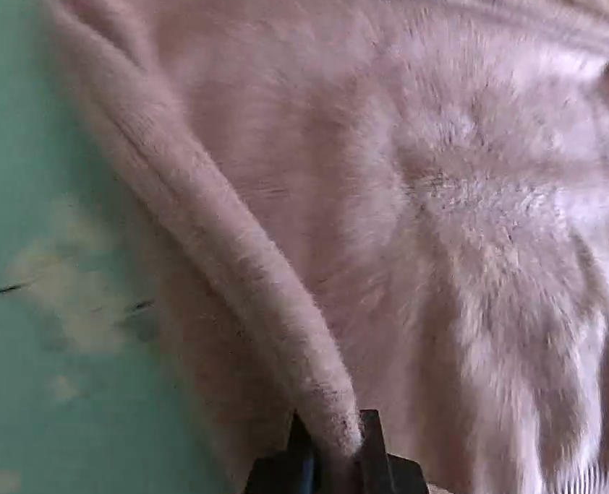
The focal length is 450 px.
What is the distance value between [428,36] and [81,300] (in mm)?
217

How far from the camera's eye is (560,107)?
25.6 cm

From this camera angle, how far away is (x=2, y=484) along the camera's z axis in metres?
0.121

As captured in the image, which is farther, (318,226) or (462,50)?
(462,50)

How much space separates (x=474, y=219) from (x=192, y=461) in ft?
0.524

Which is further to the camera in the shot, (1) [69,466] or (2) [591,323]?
(2) [591,323]

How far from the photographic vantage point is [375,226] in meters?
0.180

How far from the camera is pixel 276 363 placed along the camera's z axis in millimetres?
108

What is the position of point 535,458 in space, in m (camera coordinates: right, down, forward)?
(0.104, 0.093, 0.164)

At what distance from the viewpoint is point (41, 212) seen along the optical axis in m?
0.156

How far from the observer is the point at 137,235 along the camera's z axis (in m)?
0.161

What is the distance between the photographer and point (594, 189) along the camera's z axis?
0.794ft

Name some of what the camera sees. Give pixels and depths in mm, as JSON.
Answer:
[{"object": "mauve knitted sweater", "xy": [418, 184], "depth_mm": 194}]

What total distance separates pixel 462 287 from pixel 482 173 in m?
0.065

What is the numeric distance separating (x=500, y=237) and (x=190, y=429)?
162 millimetres

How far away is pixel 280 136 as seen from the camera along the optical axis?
0.181m

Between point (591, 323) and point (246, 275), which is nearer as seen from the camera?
point (246, 275)

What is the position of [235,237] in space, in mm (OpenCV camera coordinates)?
(-18, -3, 117)
